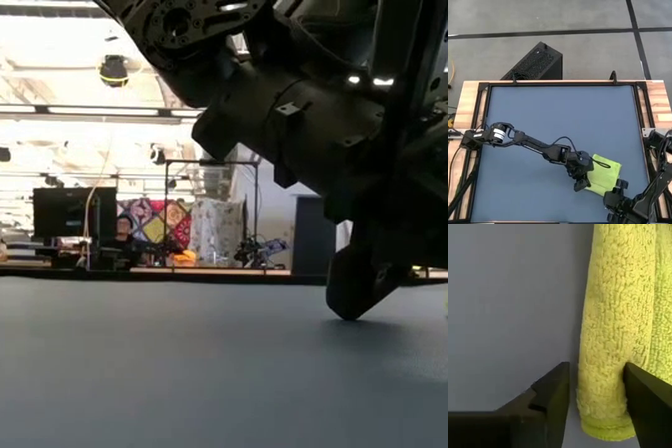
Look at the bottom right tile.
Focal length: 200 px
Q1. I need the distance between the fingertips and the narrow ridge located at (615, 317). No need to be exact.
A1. about 3 cm

